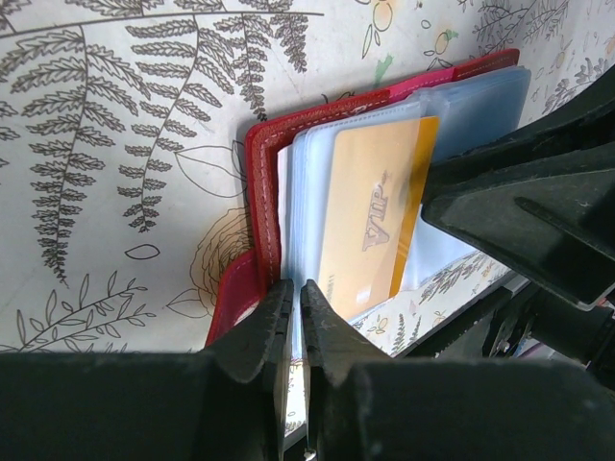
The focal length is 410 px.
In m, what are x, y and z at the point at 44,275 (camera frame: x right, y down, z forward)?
(-0.061, 0.010, 0.094)

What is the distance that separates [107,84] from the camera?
0.286 feet

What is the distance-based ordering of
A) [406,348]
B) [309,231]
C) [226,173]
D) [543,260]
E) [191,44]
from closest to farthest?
[191,44], [226,173], [309,231], [543,260], [406,348]

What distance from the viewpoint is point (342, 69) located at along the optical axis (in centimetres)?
13.1

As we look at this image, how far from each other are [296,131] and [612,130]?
13.7cm

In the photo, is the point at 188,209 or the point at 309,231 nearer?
the point at 188,209

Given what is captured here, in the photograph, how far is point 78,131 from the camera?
0.087 meters

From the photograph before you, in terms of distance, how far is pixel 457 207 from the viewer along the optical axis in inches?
6.08

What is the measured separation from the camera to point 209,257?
0.125 meters

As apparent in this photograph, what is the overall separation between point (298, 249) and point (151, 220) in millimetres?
51

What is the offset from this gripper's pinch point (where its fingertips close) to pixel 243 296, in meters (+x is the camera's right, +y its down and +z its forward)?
(-0.016, 0.001, -0.014)

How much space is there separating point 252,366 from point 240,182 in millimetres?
64

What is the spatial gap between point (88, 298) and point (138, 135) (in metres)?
0.043

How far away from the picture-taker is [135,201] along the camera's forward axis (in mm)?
102

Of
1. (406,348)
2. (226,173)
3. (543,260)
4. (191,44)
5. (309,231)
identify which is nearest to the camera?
(191,44)

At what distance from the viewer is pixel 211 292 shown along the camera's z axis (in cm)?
13.1

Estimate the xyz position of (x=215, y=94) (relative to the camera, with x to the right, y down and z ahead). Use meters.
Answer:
(-0.023, -0.035, 0.105)

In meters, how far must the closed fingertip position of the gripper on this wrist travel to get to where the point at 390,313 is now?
0.097

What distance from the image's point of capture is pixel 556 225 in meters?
0.154

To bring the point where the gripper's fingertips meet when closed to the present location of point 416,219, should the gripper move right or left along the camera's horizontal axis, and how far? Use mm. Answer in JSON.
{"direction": "right", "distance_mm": 52}

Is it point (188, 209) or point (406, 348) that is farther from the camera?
point (406, 348)

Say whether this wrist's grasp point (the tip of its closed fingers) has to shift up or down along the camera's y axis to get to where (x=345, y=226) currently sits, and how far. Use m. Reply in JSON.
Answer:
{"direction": "up", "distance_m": 0.022}

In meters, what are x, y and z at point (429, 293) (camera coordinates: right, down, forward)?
(0.074, 0.038, 0.252)

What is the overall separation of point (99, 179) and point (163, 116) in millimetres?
21

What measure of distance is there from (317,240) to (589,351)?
0.364 meters

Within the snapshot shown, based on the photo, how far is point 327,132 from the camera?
0.410ft
